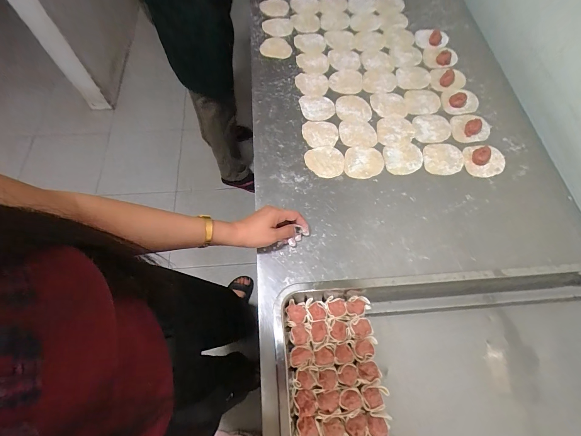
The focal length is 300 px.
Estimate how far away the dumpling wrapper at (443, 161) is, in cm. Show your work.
Edge pixels: (423, 159), (464, 159)
True size ≈ 8.5 cm
Size in pixels = 464 - 423 = 41 px
Distance from the camera = focal length × true size / size in pixels = 300 × 8.5 / 41 = 62.2 cm
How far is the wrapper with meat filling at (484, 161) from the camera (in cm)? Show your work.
Edge pixels: (464, 161), (505, 161)
True size ≈ 8.4 cm
Size in pixels = 505 - 464 = 41 px
Distance from the camera = focal length × true size / size in pixels = 300 × 8.4 / 41 = 61.5 cm
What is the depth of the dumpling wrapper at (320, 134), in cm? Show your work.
Edge pixels: (302, 134), (338, 134)
True size ≈ 7.8 cm
Size in pixels = 338 - 302 = 36 px
Distance from the camera = focal length × true size / size in pixels = 300 × 7.8 / 36 = 65.0 cm
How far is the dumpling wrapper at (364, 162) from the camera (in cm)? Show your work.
Edge pixels: (344, 162), (384, 162)
True size ≈ 8.1 cm
Size in pixels = 384 - 344 = 40 px
Distance from the camera = focal length × true size / size in pixels = 300 × 8.1 / 40 = 60.8 cm
